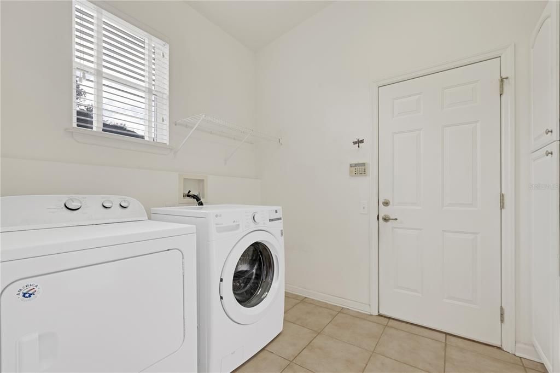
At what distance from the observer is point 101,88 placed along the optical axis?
5.61 feet

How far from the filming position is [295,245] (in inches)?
102

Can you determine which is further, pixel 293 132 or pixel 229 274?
pixel 293 132

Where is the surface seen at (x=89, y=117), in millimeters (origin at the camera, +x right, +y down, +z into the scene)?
(-1269, -457, 1651)

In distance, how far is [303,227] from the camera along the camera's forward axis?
99.4 inches

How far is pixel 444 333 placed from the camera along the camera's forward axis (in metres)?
1.79

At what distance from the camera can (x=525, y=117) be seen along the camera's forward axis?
1554 millimetres

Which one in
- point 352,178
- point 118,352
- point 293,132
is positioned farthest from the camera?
point 293,132

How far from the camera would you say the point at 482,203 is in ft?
5.54

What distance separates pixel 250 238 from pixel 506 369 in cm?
166

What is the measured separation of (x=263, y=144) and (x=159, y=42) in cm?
134

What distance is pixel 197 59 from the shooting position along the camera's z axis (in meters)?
2.34

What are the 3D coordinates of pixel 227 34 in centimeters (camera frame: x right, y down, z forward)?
(-56, -162, 264)

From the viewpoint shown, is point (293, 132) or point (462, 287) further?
point (293, 132)

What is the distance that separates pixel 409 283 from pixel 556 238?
983 mm

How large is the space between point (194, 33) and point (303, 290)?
271 cm

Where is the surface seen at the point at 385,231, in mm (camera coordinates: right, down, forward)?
(879, 370, 2061)

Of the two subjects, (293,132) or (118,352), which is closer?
(118,352)

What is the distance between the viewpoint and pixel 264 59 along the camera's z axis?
9.57 feet

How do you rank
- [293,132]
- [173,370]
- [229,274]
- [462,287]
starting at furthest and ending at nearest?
[293,132] > [462,287] > [229,274] > [173,370]

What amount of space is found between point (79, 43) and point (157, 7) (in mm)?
738

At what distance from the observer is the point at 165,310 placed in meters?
1.06

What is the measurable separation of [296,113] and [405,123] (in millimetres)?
1079
